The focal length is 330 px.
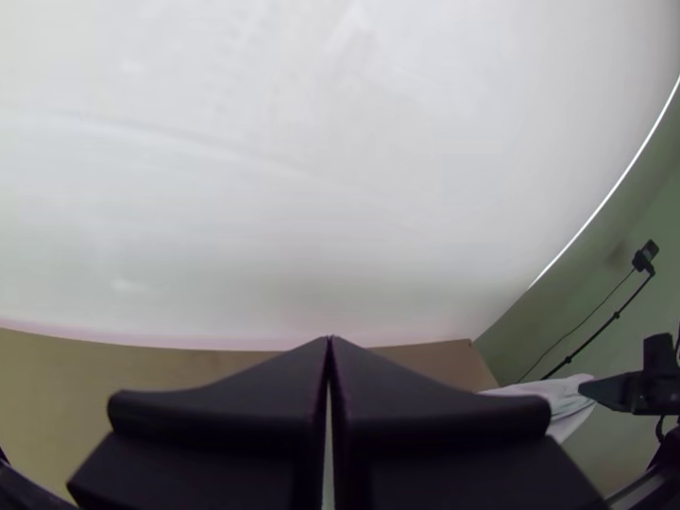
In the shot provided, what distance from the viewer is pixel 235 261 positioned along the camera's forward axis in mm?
337

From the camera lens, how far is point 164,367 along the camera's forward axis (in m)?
0.32

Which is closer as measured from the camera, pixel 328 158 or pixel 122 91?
pixel 122 91

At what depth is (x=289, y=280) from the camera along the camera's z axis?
1.292 ft

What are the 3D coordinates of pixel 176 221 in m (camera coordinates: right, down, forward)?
(-0.150, -0.031, 0.273)

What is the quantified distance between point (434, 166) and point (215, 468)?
371 mm

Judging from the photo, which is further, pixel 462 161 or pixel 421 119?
pixel 462 161

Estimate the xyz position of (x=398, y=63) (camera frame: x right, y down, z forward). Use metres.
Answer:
(0.052, -0.168, 0.248)

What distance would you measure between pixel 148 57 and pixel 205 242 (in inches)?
7.31

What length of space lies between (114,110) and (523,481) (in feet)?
0.92

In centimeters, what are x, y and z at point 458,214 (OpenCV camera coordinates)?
(16.9, -5.8, 44.4)

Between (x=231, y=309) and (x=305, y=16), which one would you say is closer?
(x=305, y=16)

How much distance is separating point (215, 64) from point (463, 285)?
57.8cm

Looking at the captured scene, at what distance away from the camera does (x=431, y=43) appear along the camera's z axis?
24.0 cm

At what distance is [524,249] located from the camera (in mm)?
645

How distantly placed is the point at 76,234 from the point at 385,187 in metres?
0.32

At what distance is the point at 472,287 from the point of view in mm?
652

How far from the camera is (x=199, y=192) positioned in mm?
265

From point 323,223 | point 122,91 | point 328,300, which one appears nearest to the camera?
point 122,91

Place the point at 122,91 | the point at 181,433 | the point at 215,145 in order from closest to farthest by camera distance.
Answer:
1. the point at 181,433
2. the point at 122,91
3. the point at 215,145

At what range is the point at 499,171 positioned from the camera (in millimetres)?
410

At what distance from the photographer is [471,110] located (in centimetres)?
31.4

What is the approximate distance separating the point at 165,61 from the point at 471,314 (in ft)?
2.60
